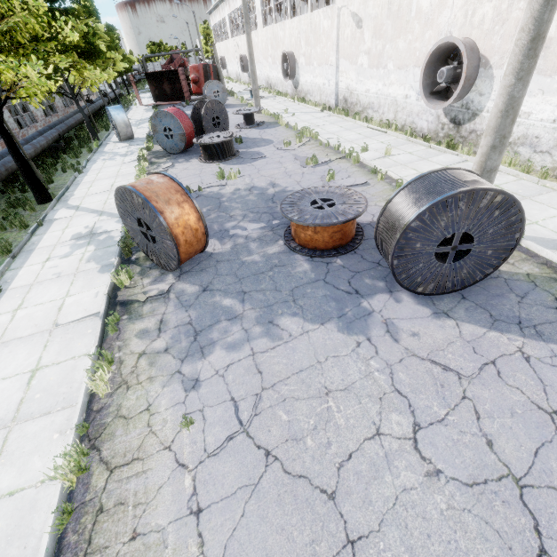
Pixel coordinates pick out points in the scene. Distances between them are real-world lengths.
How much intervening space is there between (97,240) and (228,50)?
170ft

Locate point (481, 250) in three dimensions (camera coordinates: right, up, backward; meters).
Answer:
(3.40, 0.46, -4.77)

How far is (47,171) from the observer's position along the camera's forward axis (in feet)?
46.1

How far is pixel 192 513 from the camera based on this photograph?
3212 millimetres

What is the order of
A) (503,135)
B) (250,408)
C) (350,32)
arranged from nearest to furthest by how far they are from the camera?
(250,408), (503,135), (350,32)

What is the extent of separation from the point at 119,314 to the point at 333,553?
5288mm

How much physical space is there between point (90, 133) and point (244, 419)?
23.5m

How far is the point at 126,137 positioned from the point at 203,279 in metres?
17.3

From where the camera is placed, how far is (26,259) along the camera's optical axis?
26.3ft

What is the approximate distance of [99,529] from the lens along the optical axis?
3.18 meters

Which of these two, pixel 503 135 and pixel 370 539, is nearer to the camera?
pixel 370 539

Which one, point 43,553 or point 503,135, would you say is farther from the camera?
point 503,135

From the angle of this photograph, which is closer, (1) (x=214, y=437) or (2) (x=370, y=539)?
(2) (x=370, y=539)

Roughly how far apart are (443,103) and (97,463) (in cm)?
1482

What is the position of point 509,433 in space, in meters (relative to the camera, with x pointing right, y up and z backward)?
(2.82, -1.89, -3.50)

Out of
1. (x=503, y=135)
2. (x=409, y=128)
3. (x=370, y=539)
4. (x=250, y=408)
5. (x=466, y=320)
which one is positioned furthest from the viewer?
(x=409, y=128)

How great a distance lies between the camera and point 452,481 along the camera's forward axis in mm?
3192

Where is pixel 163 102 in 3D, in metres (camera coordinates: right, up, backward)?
(-13.42, 20.58, -33.02)

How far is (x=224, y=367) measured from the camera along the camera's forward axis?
463 centimetres

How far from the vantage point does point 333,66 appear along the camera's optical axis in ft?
59.4

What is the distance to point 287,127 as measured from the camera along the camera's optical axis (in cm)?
1707

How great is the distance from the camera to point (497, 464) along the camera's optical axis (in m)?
3.28

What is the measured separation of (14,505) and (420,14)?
58.1ft
